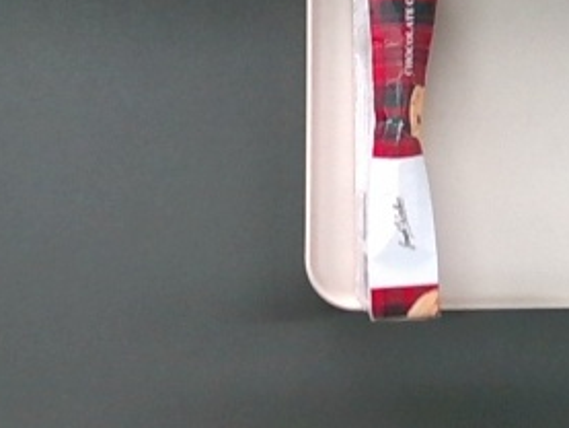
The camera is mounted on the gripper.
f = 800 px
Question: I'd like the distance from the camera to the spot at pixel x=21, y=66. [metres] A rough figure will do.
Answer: 0.49 metres

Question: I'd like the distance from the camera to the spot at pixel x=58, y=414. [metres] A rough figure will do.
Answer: 0.51 metres

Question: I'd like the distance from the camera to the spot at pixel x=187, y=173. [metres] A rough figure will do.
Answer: 0.50 metres

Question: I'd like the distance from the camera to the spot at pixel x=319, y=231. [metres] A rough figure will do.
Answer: 0.51 metres

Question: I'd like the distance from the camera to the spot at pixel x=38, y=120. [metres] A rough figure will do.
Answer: 0.50 metres

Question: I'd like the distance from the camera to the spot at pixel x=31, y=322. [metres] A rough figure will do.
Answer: 0.51 metres

